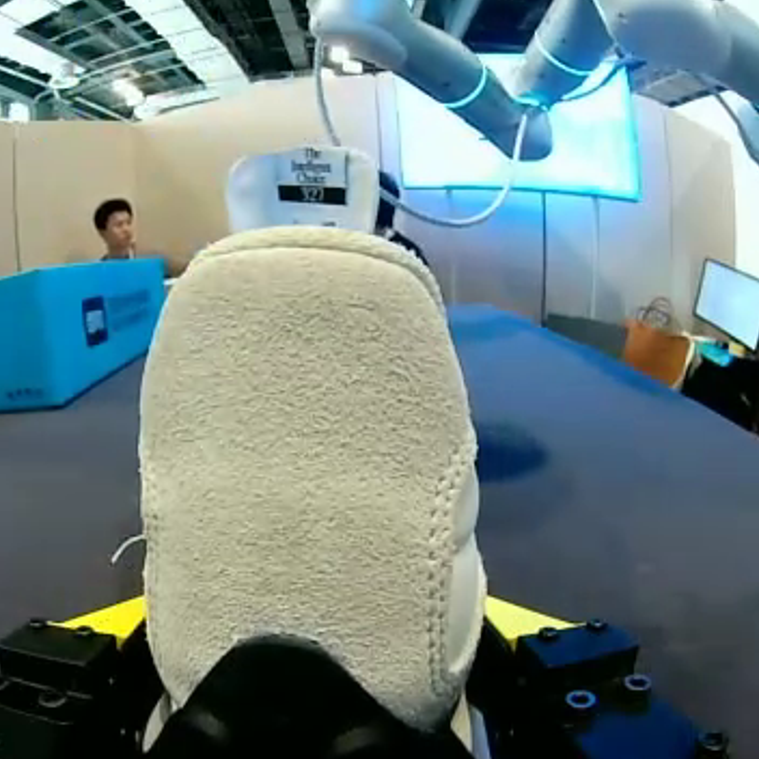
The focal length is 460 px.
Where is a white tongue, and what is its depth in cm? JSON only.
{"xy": [311, 440], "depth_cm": 7.2}
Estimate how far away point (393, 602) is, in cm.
7.0
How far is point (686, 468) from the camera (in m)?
0.23
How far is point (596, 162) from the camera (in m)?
1.38
